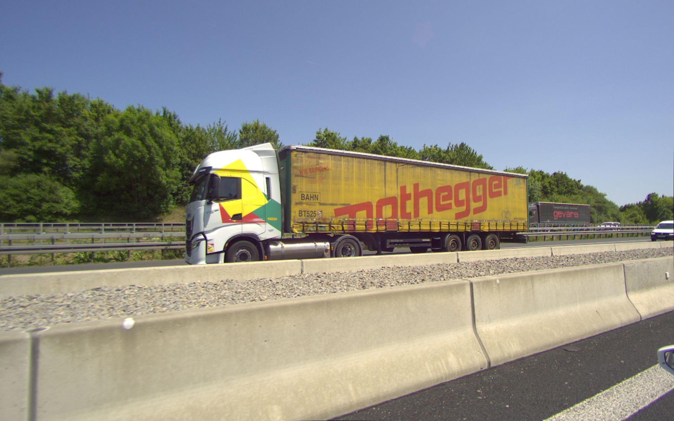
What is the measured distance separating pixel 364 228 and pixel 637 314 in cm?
857

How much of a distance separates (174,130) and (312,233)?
107 ft

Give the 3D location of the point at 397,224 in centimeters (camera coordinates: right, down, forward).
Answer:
(231, 43, 1375)

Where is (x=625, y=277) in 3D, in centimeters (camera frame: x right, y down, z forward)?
(452, 98, 546)

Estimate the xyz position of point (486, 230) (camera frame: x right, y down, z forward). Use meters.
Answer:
(7.14, 0.82, 16.87)

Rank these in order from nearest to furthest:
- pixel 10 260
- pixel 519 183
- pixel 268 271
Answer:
pixel 268 271
pixel 10 260
pixel 519 183

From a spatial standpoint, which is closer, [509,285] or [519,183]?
[509,285]

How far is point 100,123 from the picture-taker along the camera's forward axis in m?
32.4

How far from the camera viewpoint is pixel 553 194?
76852 mm

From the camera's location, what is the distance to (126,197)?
34215 millimetres

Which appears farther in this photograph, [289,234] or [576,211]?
[576,211]

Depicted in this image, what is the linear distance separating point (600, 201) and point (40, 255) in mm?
97857

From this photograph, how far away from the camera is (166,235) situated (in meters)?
16.7

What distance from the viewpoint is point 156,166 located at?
1237 inches

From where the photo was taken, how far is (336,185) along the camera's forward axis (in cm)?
1234

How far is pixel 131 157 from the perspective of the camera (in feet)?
105

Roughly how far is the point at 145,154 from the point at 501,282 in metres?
33.8

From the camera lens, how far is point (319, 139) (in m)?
49.9

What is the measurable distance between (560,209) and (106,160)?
5520 cm

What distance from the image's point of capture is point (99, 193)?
3380 cm

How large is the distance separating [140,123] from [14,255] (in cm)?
1917

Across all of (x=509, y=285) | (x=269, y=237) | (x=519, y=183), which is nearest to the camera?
(x=509, y=285)

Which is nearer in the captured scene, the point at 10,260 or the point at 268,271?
the point at 268,271
